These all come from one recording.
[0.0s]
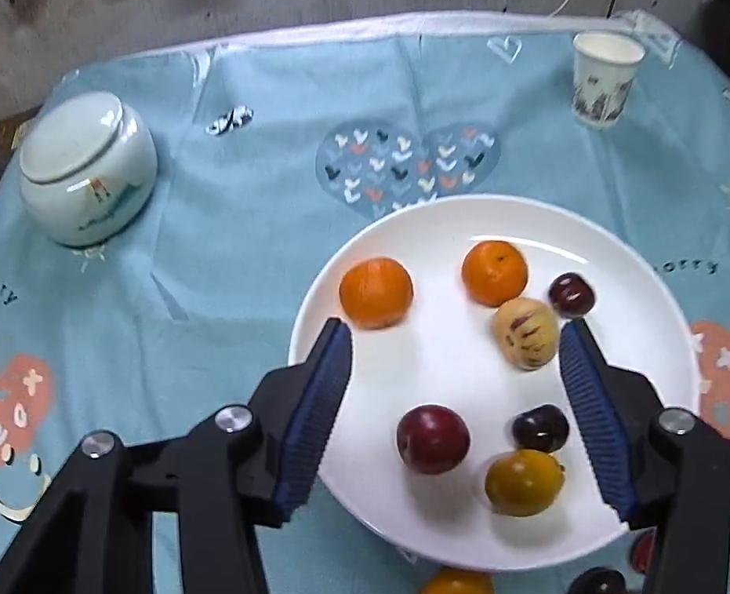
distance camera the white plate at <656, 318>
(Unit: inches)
~11.3 inches
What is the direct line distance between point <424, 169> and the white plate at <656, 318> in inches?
~9.0 inches
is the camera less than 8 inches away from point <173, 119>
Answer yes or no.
no
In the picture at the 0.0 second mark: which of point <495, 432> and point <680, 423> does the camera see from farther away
point <495, 432>
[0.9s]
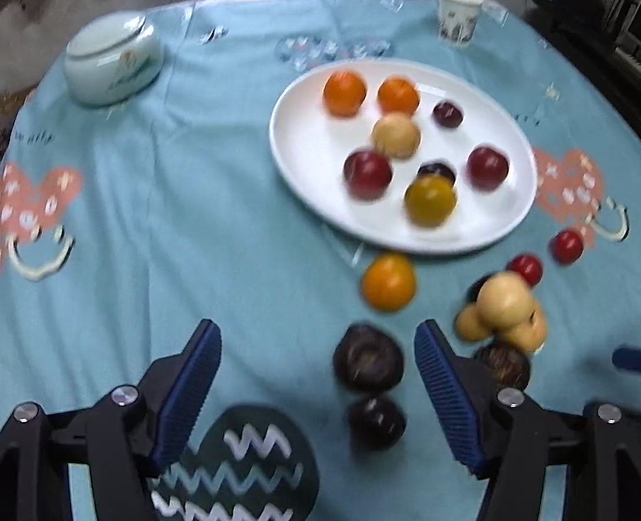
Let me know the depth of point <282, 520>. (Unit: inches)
~7.1 inches
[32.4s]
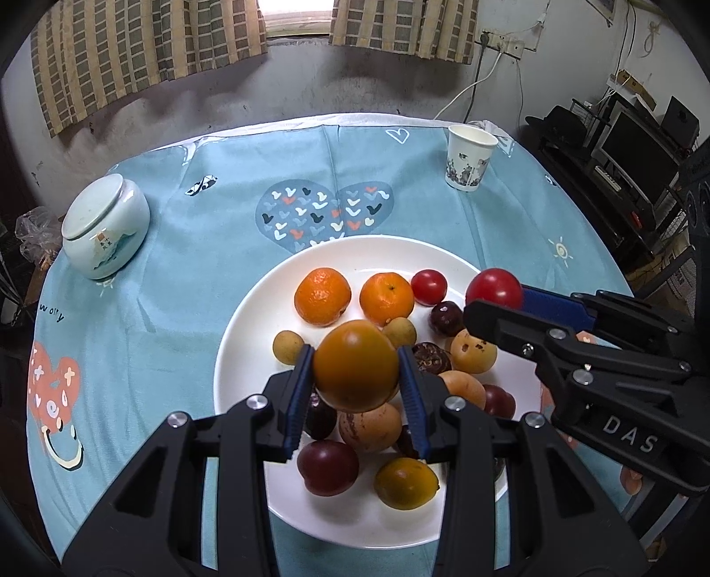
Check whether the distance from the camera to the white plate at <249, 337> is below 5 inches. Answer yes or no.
no
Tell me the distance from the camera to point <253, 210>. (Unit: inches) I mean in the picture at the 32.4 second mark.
~11.9 inches
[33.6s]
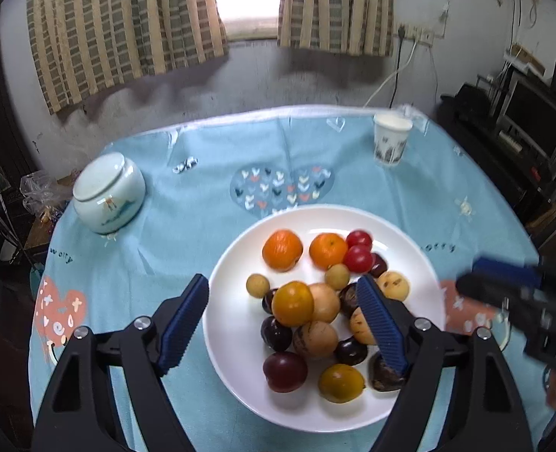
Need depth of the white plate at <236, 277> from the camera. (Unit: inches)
~9.9 inches
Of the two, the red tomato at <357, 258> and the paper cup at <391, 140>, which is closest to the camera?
the red tomato
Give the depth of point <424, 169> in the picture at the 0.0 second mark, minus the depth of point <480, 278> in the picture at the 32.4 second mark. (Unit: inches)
11.1 inches
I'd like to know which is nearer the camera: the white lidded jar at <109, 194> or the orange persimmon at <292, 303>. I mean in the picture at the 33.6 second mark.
the orange persimmon
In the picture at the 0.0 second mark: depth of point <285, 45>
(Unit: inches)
~20.3 inches
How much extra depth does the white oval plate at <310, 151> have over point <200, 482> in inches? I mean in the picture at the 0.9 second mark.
~5.3 inches
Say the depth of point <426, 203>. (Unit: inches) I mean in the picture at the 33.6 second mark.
~12.9 inches
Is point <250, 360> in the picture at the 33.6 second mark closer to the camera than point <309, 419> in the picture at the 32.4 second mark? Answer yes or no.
no
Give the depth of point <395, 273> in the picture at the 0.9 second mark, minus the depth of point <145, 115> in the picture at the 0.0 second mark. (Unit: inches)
-8.6 inches
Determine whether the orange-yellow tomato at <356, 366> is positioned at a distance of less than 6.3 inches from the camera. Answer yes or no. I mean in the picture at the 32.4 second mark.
yes
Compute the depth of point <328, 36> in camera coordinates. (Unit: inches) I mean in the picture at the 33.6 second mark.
~23.2 inches
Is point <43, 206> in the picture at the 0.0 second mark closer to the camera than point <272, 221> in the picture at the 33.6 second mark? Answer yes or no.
no
